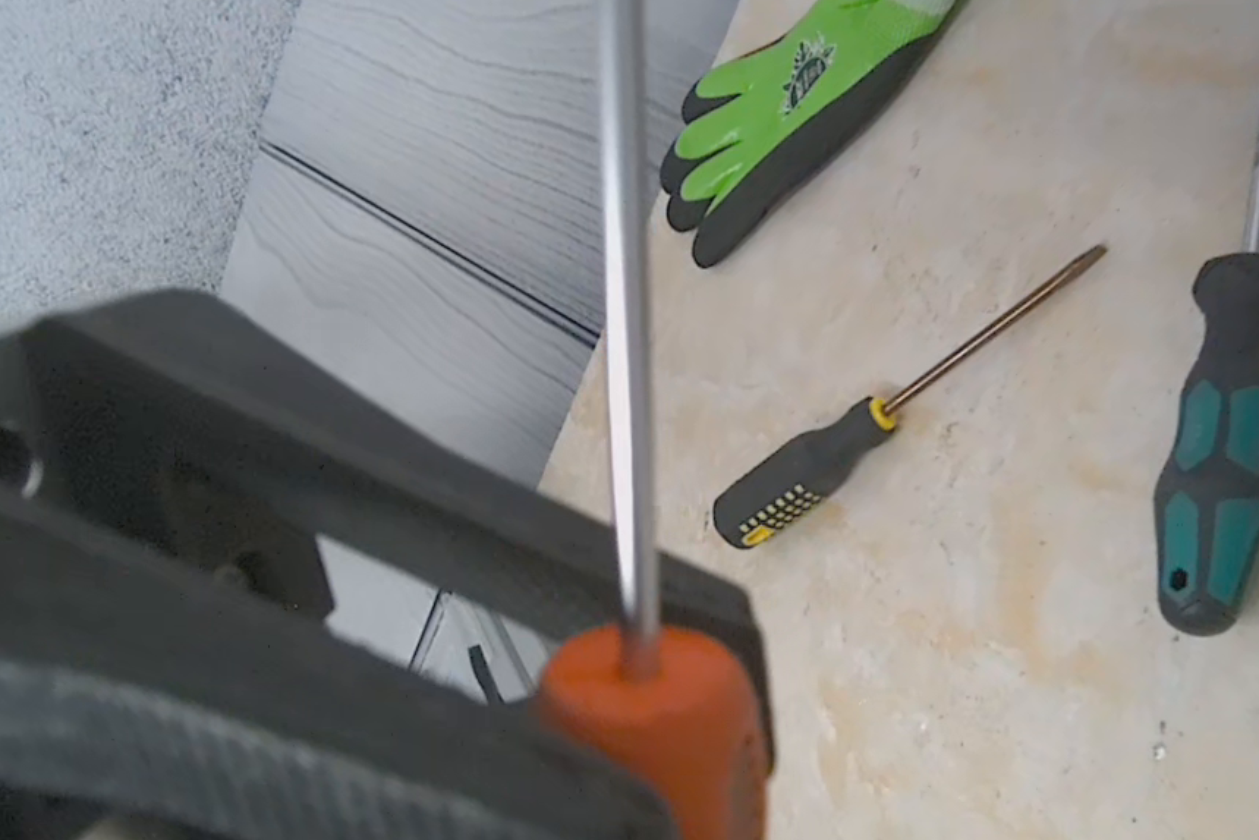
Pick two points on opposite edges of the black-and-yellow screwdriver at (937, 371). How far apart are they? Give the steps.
True span: about 18.5 cm
Opposite edges: (720, 535), (1104, 246)
Apparent span = sqrt((1104 - 720)^2 + (535 - 246)^2) = 481 px
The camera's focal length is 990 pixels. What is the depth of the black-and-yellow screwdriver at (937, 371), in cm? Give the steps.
Depth = focal length * true span / apparent span = 990 * 18.5 / 481 = 38.1 cm
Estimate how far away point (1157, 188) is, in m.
0.33
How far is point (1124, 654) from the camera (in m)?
0.30
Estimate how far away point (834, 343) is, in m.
0.44
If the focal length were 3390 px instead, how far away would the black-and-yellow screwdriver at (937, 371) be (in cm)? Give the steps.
Depth = focal length * true span / apparent span = 3390 * 18.5 / 481 = 130.4 cm
